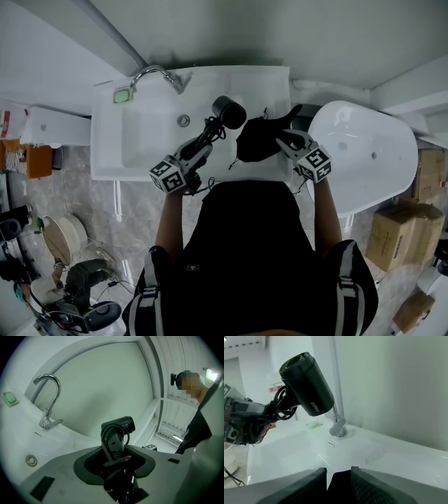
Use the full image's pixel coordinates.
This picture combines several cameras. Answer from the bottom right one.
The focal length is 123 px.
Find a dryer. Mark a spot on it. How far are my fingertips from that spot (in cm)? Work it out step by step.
Where the fingertips would meet: at (332, 464), depth ≈ 10.7 cm
Dryer: at (309, 384), depth ≈ 24.3 cm
Ahead = object depth − fingertip depth = 24.3 − 10.7 = 13.6 cm
Right of the fingertips ≈ -5.5 cm
Down from the fingertips ≈ -9.8 cm
Straight-line distance = √(ahead² + right² + down²) = √(13.6² + (-5.5)² + (-9.8)²) = 17.6 cm
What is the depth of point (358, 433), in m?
0.555
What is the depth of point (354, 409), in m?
0.796
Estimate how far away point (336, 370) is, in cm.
83.0
